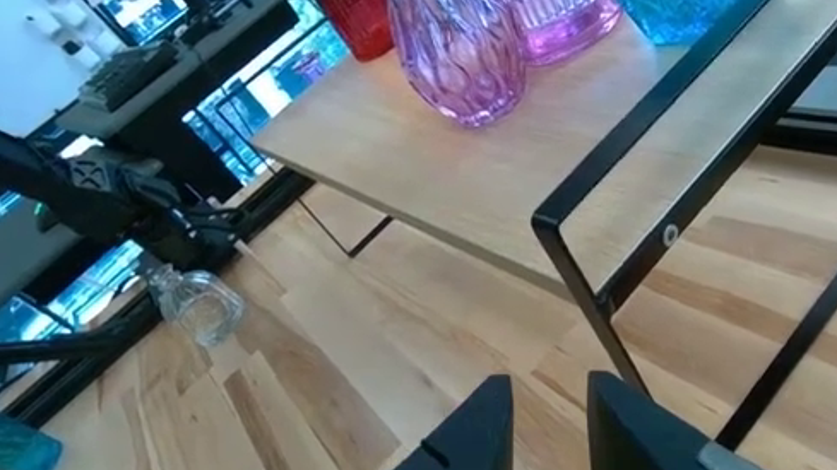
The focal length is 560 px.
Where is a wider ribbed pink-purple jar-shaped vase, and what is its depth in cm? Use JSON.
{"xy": [454, 28], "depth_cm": 24.2}
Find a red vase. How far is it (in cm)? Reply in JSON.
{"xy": [370, 43], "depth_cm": 44.0}
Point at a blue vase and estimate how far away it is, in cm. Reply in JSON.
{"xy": [675, 17], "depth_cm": 23.0}
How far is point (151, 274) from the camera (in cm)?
65.5
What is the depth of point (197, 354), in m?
0.579
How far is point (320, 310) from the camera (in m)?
0.522
